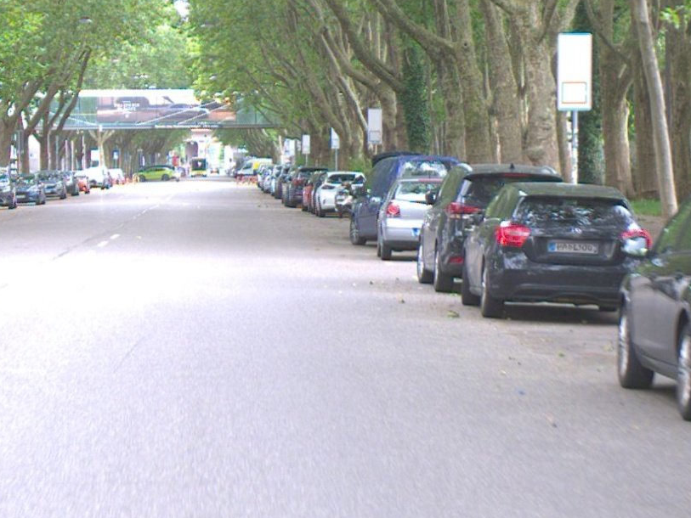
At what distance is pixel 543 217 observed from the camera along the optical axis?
1175 inches

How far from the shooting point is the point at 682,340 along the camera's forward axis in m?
19.3

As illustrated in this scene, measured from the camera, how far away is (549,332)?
26.9 m

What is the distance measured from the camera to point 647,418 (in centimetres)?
1813

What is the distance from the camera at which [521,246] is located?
3005cm
